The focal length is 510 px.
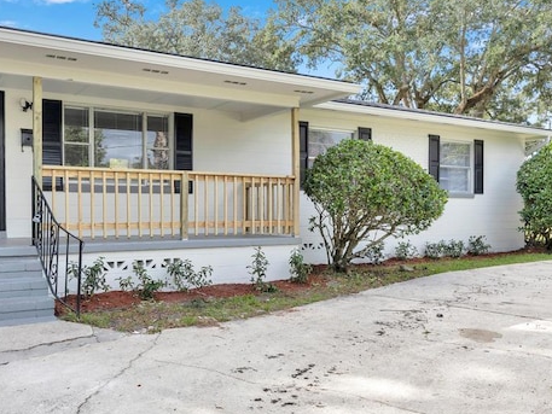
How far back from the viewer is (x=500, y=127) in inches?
482

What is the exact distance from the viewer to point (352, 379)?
12.1 ft

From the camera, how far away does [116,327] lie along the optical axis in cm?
504

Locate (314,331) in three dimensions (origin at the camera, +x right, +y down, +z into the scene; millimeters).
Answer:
(379, 1228, 5071)

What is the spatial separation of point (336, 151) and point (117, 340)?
4.78 meters

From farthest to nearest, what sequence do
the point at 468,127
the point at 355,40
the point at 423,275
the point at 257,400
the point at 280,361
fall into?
the point at 355,40 → the point at 468,127 → the point at 423,275 → the point at 280,361 → the point at 257,400

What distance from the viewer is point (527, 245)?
43.1 feet

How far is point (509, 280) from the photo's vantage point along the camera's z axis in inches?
318

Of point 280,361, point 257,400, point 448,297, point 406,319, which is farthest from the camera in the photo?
point 448,297

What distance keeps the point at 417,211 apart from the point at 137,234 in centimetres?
418

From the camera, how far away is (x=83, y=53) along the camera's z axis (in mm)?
5891

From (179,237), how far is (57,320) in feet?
7.72

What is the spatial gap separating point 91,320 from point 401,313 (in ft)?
11.2

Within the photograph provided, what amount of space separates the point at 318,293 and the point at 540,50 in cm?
1445

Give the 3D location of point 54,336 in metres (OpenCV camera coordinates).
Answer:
(-2.07, 1.21, 4.68)

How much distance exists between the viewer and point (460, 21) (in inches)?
661

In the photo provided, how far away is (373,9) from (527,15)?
4880 millimetres

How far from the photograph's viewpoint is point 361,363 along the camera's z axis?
13.4 ft

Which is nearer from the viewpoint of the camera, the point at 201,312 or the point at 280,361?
the point at 280,361

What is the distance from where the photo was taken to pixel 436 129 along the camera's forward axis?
1171 cm

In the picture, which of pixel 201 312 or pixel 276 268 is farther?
pixel 276 268

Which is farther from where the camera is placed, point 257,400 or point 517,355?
point 517,355

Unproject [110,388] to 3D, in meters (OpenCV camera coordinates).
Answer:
(-1.13, 1.23, 3.41)
